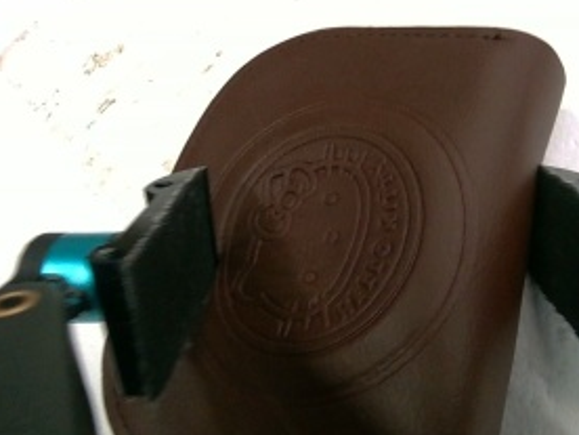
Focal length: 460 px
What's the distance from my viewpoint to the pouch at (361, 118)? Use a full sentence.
From the viewpoint of this photo, the pouch at (361, 118) is 3.8 in away.
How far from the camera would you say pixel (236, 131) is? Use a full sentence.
Along the camera's viewing axis, pixel (236, 131) is 4.6 in out.
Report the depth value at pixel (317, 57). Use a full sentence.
Pixel (317, 57) lies at roughly 4.5 in from the camera.
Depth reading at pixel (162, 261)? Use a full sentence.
Pixel (162, 261) is at a depth of 3.0 in.
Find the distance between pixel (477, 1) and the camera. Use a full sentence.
The depth of pixel (477, 1) is 5.4 in.
